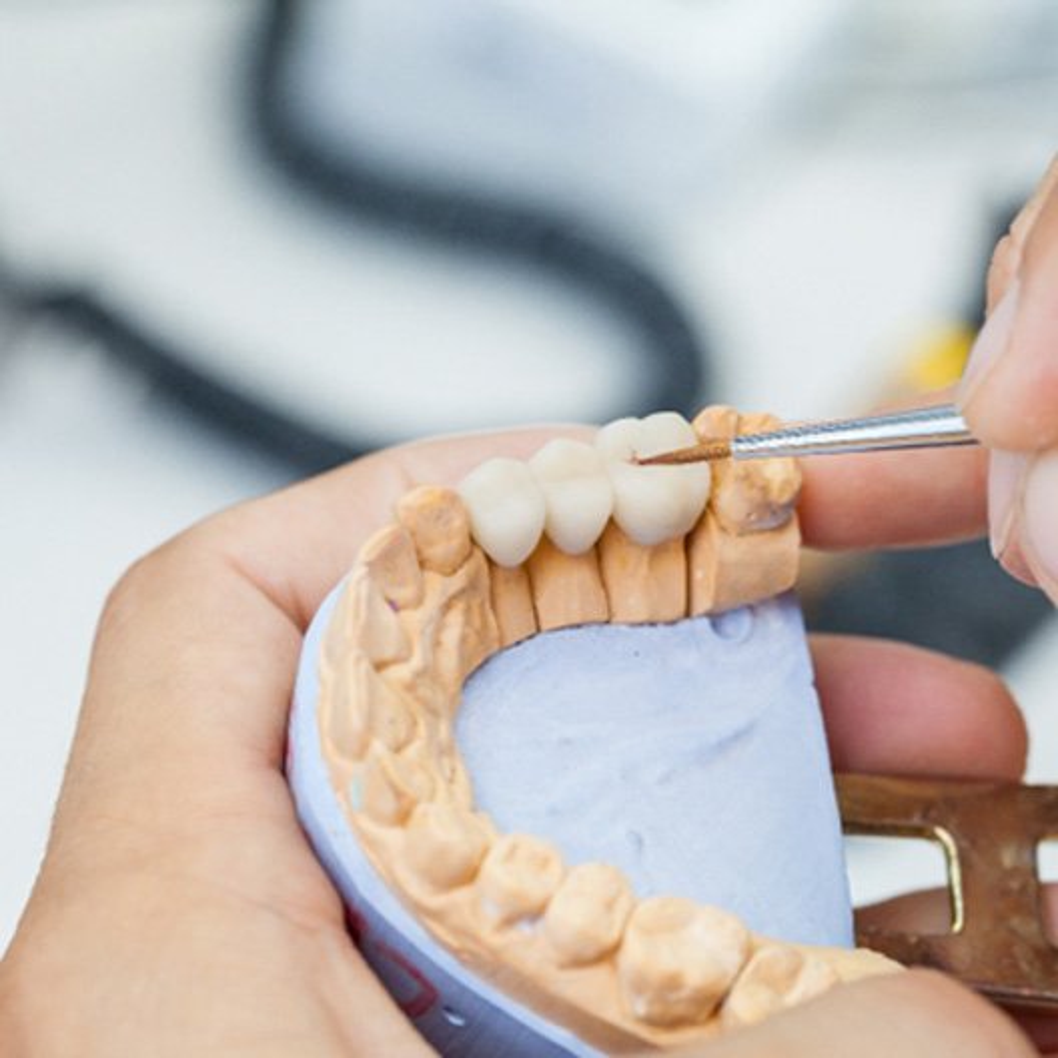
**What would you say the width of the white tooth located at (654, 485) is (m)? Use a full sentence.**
The white tooth located at (654, 485) is approximately 0.011 meters in width.

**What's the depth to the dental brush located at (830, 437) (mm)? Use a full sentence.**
From where the picture was taken, the dental brush located at (830, 437) is about 250 millimeters away.

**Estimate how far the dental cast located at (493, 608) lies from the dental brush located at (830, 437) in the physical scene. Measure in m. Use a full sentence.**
The estimated distance from the dental cast located at (493, 608) to the dental brush located at (830, 437) is 0.036 meters.

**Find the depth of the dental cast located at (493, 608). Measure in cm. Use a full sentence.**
The depth of the dental cast located at (493, 608) is 26.5 centimeters.

